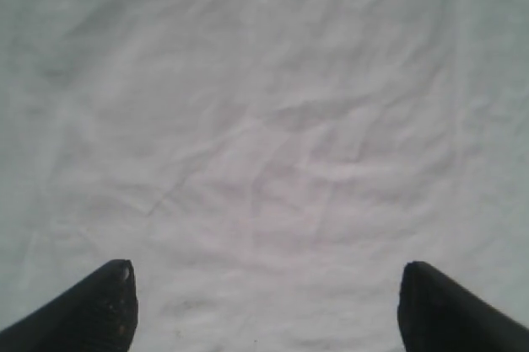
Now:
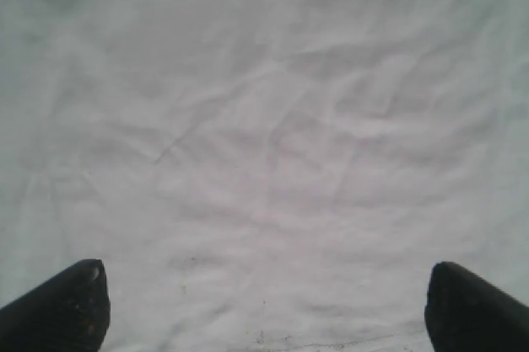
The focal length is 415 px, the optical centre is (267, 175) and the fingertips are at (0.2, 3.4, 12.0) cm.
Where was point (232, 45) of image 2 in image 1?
[215, 107]
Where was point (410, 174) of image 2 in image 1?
[381, 212]
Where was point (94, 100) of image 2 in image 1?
[90, 161]
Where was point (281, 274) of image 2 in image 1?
[269, 312]
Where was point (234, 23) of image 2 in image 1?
[217, 87]
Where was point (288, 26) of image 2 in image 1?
[264, 88]
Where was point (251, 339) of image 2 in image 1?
out of view
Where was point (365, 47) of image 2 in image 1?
[333, 102]
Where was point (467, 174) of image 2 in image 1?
[433, 209]
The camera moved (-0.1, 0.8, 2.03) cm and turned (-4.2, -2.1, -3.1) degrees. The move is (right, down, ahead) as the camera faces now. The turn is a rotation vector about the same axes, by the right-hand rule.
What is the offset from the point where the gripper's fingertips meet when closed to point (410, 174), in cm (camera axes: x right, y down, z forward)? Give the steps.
Same point in image 1: (381, 212)
Lens distortion: small
Without the rotation = (381, 212) rotated by (4.2, 2.1, 3.1) degrees = (396, 188)
Parallax in x = 396 - 410 = -14 px
Pixels from centre = 396 - 267 = 129 px
Depth = (focal length * move right - pixels from centre * move ahead) / parallax = (415 * (-0.1) - 129 * 2.03) / (-14) = (-41.5 - 261.87) / (-14) = -303.37 / (-14) = 21.7 cm
Right of the camera = (x - centre x) * depth / focal length = (410 - 267) * 21.7 / 415 = 7.5 cm
Down from the camera = (y - centre y) * depth / focal length = (174 - 175) * 21.7 / 415 = -0.1 cm
Offset = (right, down, depth) - fingertips = (7.5, -0.1, 21.7) - (0.2, 3.4, 12.0) = (7.3, -3.5, 9.7) cm
Is that point where the fingertips would close? no
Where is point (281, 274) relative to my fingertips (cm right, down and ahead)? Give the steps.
Same point in image 1: (269, 312)
Lens distortion: small
Without the rotation = (269, 312) rotated by (4.2, 2.1, 3.1) degrees = (278, 279)
Parallax in y = 279 - 274 = 5 px, too small to triangulate
Depth by eye ~ 23.5 cm
Right of the camera = (x - centre x) * depth / focal length = (281 - 267) * 23.5 / 415 = 0.8 cm
Down from the camera = (y - centre y) * depth / focal length = (274 - 175) * 23.5 / 415 = 5.6 cm
Offset = (right, down, depth) - fingertips = (0.8, 5.6, 23.5) - (0.2, 3.4, 12.0) = (0.6, 2.2, 11.5) cm
Is that point where the fingertips would close? no
